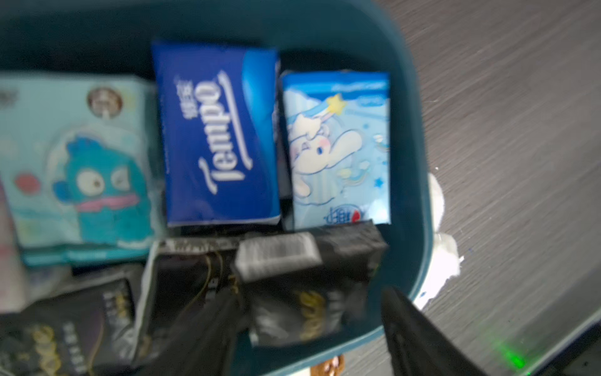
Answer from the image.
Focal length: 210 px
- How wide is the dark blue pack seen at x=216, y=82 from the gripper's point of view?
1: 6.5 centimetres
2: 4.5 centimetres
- 2
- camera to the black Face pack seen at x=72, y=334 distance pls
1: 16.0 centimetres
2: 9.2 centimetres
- 2
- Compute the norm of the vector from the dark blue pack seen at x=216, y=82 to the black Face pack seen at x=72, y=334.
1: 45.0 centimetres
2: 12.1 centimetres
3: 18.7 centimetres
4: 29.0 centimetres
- 2
